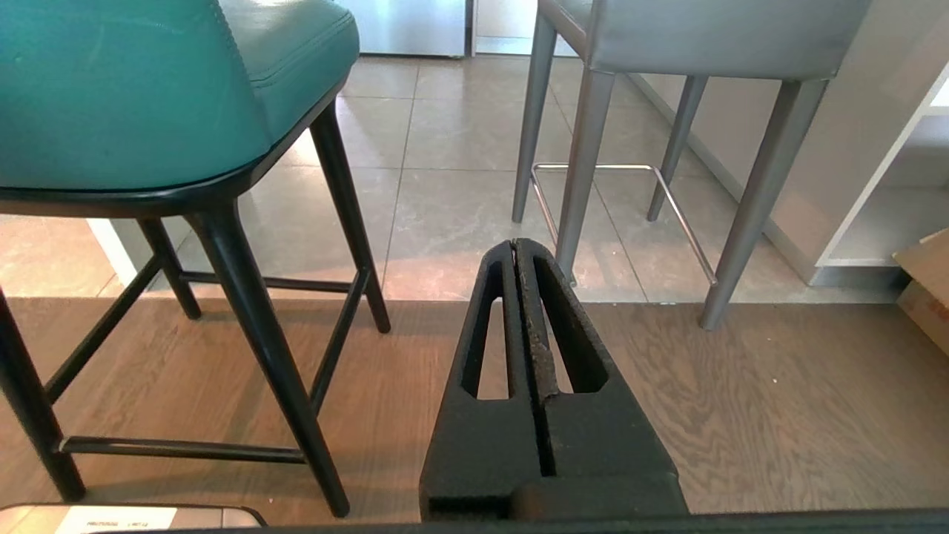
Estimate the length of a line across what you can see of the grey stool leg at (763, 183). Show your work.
True span: about 51.0 cm
Edges: (705, 328), (805, 81)
Span in the image = sqrt((805 - 705)^2 + (328 - 81)^2) = 266 px
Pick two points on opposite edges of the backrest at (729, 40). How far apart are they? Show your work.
True span: about 37.5 cm
Edges: (586, 40), (851, 40)
Span in the image = 851 - 586 = 265 px
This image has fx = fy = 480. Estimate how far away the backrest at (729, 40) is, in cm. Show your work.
Depth = focal length * true span / span in the image = 480 * 37.5 / 265 = 67.9 cm
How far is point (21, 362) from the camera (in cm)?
55.3
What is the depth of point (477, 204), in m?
1.38
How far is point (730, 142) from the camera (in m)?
1.38
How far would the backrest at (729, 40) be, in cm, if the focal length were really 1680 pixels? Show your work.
Depth = focal length * true span / span in the image = 1680 * 37.5 / 265 = 237.7 cm
